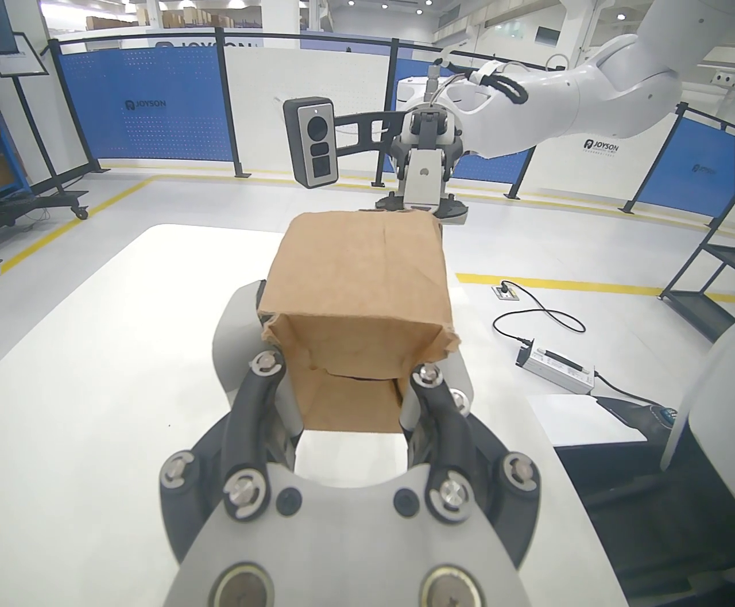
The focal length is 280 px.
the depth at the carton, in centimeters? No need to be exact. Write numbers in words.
Eleven centimetres.
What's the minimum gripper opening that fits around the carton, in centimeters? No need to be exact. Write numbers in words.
Seven centimetres.
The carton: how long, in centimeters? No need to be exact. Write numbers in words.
Ten centimetres.
